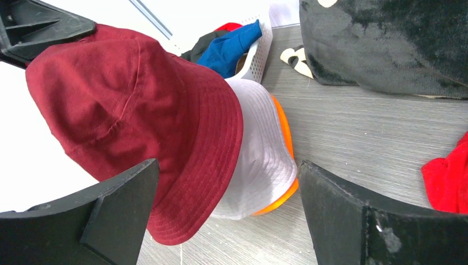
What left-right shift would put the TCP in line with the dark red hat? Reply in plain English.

The side-to-side move that centers the gripper on the dark red hat is 76 mm to the left.

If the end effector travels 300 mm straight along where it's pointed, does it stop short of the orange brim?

No

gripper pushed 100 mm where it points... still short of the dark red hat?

No

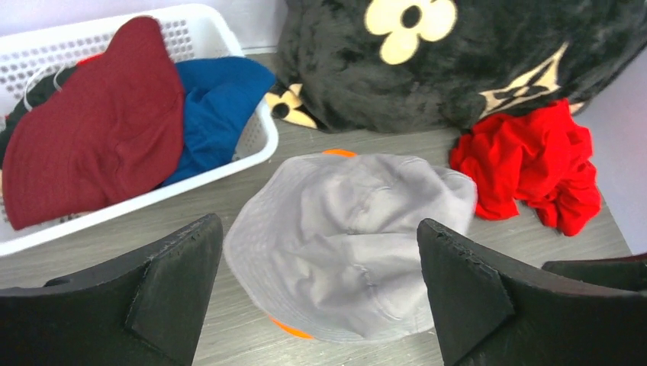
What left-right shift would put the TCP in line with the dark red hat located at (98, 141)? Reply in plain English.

The side-to-side move that centers the gripper on the dark red hat located at (98, 141) is 260 mm to the left.

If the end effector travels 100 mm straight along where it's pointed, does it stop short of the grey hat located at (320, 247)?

No

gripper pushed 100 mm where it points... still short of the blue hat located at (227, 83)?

Yes

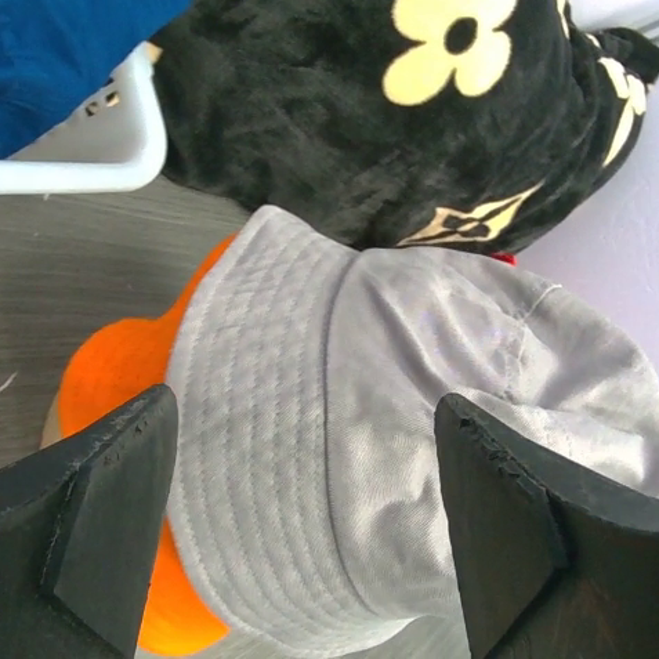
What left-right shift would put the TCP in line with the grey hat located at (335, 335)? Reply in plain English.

The side-to-side move that centers the gripper on the grey hat located at (335, 335) is 11 mm to the right.

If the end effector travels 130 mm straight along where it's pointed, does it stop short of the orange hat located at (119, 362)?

No

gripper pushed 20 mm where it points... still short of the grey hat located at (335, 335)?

Yes

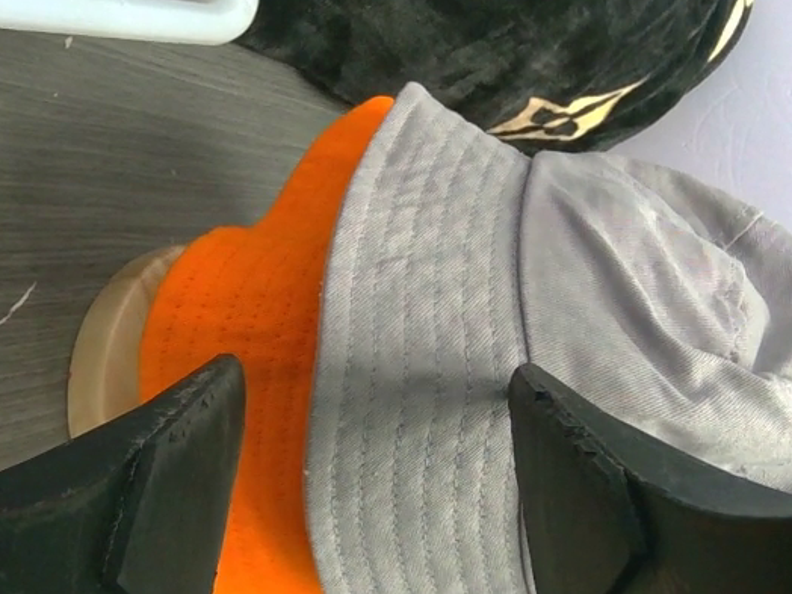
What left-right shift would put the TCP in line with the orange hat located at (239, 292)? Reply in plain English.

The side-to-side move that centers the gripper on the orange hat located at (239, 292) is 37 mm to the left.

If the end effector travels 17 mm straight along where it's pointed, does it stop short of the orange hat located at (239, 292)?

Yes

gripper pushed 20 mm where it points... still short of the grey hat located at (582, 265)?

Yes

